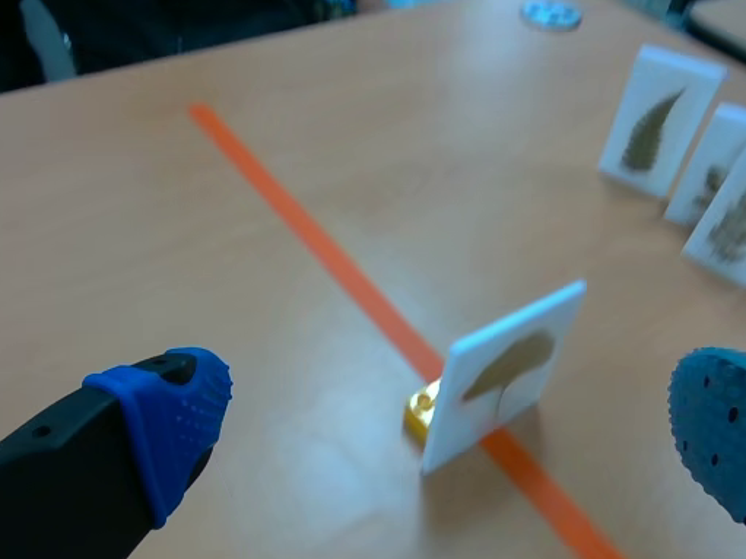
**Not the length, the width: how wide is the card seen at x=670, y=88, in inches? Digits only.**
2.5

